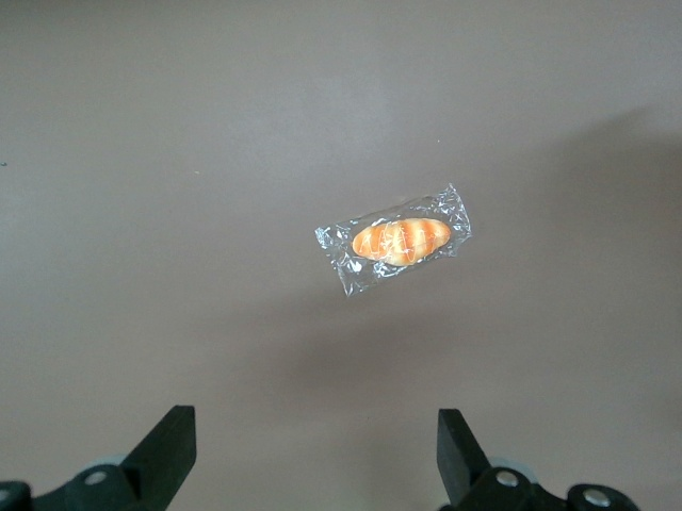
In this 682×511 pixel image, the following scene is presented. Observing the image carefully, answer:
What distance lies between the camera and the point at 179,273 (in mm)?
590

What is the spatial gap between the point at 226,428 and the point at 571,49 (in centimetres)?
72.5

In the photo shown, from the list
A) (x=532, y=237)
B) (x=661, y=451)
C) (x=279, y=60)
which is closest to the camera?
(x=279, y=60)

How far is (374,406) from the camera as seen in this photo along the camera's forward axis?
621 mm

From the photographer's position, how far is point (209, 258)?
0.587m

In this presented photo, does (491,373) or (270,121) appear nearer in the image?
(270,121)

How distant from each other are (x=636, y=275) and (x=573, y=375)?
17.2cm

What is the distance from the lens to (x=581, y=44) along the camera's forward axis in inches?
21.36

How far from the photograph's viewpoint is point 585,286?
0.595 metres

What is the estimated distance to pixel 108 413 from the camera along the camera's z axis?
62.6cm

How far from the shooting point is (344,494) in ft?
2.123

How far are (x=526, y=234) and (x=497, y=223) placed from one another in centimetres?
4.7

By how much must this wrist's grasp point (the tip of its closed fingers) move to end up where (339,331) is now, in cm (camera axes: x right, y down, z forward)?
(0.5, 5.0, 44.0)

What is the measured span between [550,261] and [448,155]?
0.212m

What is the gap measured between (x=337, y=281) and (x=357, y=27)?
1.120 feet

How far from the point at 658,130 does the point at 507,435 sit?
0.485m

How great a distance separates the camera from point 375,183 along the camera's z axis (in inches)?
22.49

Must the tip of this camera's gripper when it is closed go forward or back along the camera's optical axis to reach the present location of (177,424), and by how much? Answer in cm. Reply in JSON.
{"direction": "back", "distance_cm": 3.1}

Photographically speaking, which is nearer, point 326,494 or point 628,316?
point 628,316

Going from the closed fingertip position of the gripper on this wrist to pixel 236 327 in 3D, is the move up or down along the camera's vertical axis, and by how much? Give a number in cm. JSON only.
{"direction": "down", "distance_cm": 4.4}

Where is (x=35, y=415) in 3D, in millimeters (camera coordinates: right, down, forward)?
(-469, 235, 626)

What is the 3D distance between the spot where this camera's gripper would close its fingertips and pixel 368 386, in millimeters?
476

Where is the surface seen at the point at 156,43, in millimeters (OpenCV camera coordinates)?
(-247, -287, 540)

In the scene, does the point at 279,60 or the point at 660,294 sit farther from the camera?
the point at 660,294

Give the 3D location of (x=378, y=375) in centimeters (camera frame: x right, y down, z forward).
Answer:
(5.2, 16.9, 61.4)

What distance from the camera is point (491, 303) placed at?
23.54 inches

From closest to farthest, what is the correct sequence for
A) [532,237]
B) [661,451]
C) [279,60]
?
[279,60] < [532,237] < [661,451]
